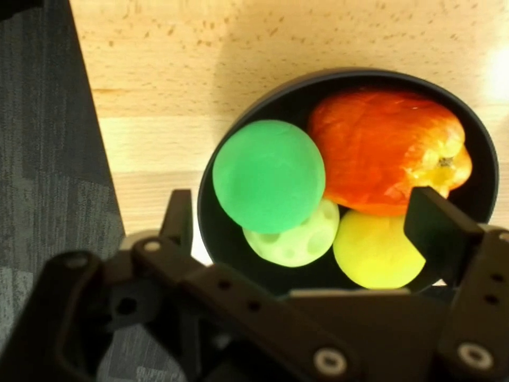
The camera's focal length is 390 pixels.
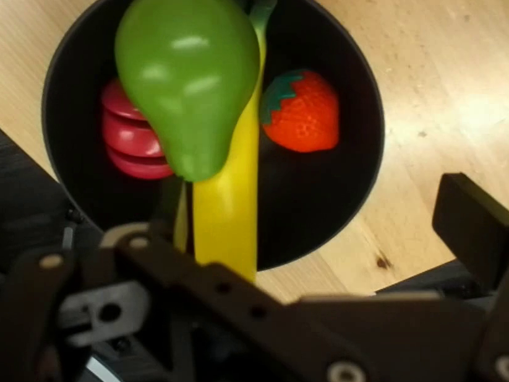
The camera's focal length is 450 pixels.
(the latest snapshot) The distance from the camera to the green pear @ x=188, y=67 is 7.3 in.
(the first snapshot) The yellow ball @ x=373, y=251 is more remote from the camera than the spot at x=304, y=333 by 6.5 in.
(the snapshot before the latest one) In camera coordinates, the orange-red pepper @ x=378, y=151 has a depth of 7.5 in.
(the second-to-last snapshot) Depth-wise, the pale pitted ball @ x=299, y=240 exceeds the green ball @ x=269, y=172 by 1.8 in.
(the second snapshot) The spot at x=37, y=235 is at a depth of 57.8 in.
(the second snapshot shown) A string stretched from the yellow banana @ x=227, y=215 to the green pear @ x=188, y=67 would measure 3.7 in.
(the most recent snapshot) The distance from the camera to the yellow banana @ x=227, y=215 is 9.9 in.
